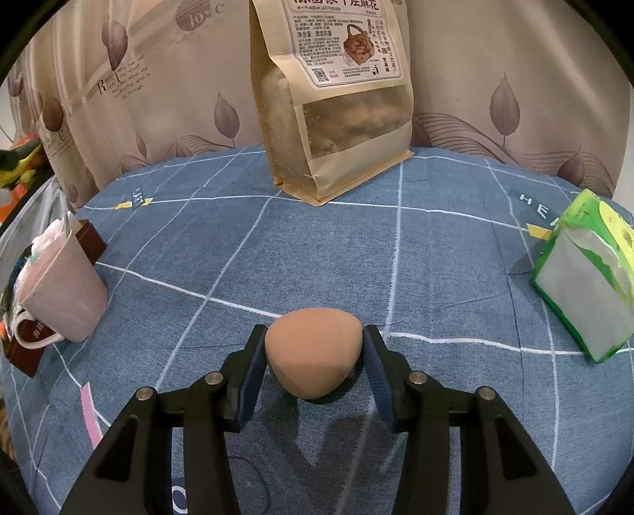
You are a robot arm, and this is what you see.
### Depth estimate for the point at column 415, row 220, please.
169 millimetres

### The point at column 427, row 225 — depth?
164 millimetres

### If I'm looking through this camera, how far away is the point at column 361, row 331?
105 millimetres

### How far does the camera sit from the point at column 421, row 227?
163 millimetres

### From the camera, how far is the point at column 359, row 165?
201 millimetres

